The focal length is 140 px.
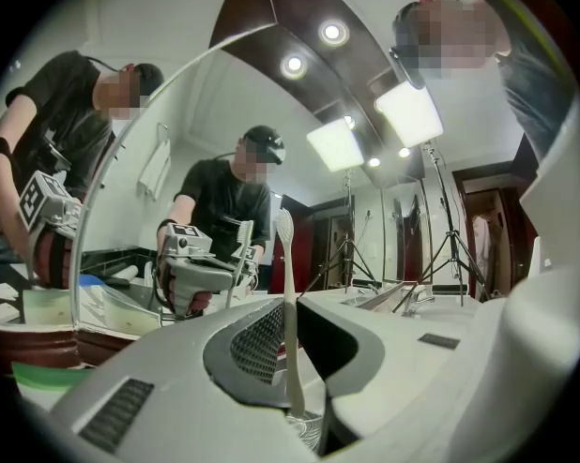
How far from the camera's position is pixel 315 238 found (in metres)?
2.269

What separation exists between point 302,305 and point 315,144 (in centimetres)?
108.7

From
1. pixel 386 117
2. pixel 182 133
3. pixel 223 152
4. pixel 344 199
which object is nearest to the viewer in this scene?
pixel 386 117

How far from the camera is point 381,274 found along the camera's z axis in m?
1.327

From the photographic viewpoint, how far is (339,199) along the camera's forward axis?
2044mm

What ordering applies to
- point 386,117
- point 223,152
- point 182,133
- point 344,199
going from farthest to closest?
point 344,199
point 223,152
point 182,133
point 386,117

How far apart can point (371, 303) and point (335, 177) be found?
1737 millimetres

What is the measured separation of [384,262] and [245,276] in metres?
1.465

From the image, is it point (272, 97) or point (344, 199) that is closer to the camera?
point (272, 97)

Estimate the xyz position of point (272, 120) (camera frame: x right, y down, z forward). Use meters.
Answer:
(-0.152, -0.998, 1.061)

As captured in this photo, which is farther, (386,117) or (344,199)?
(344,199)

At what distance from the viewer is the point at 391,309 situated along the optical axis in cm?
59.0

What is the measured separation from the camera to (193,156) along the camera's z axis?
1272 millimetres

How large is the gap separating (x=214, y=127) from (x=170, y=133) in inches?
20.45

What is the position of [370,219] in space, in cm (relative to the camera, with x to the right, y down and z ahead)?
(96.9, -13.7, 157.8)

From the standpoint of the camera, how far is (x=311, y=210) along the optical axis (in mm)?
2294

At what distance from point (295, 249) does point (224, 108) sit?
180.2 centimetres

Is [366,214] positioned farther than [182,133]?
Yes

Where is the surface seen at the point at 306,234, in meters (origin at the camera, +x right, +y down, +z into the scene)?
(0.249, 0.051, 2.143)

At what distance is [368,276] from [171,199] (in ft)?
5.793

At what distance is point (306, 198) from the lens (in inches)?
93.75

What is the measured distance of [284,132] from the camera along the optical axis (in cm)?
118.7

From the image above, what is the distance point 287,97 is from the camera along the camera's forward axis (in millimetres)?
830
